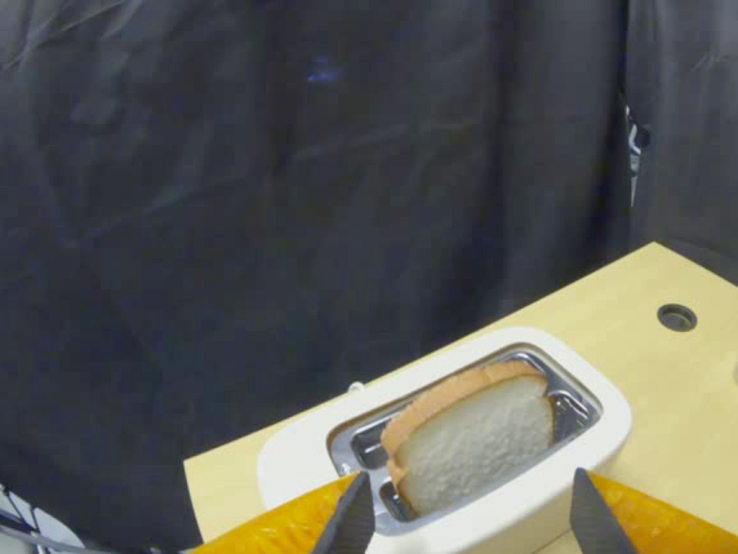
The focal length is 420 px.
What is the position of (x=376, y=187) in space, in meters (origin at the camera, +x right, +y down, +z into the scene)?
(0.005, -0.137, 0.562)

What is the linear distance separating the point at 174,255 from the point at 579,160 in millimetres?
620

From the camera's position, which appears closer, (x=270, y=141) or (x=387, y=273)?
(x=270, y=141)

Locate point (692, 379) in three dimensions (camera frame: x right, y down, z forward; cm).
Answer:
(34.3, 12.3, 34.6)

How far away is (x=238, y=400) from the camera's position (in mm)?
648

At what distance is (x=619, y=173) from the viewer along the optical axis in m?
0.620

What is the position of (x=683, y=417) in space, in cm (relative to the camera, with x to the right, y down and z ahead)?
(30.5, 15.9, 31.2)

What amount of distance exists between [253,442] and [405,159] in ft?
1.449

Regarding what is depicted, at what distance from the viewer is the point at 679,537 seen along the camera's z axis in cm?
6.4

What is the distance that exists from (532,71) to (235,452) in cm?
68.2

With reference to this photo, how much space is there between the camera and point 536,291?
2.295 feet

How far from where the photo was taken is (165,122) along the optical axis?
0.440 metres

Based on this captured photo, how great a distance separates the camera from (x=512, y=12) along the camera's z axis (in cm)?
46.2

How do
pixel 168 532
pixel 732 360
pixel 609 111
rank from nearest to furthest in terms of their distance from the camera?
pixel 732 360
pixel 609 111
pixel 168 532

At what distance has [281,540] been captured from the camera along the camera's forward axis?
91mm

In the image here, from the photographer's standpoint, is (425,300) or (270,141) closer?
(270,141)

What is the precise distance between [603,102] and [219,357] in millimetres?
741

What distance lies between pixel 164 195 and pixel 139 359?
0.929 ft

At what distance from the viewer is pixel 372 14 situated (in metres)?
0.441

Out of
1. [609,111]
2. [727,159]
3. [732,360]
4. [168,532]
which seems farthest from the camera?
[168,532]

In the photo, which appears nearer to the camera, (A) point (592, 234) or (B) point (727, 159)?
(B) point (727, 159)

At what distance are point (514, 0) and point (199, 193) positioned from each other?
51.0cm

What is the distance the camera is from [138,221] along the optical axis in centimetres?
48.8
